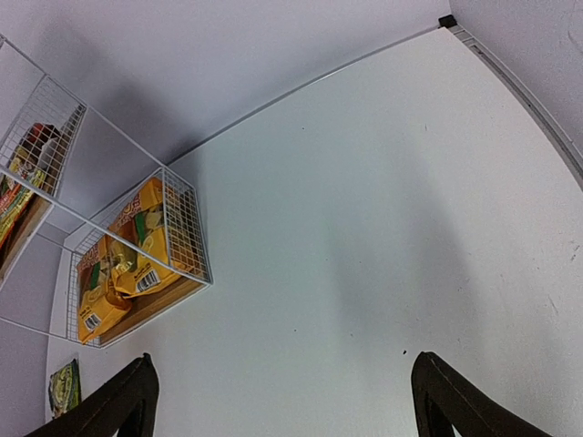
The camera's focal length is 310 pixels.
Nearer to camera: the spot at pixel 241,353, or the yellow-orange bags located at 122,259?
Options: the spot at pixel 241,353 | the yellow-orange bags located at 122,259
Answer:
the spot at pixel 241,353
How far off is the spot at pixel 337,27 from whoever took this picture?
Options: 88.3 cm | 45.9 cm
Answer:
45.9 cm
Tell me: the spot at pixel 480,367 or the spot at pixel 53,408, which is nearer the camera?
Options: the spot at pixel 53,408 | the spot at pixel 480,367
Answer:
the spot at pixel 480,367
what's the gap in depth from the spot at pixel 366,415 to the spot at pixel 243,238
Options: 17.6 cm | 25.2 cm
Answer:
17.6 cm
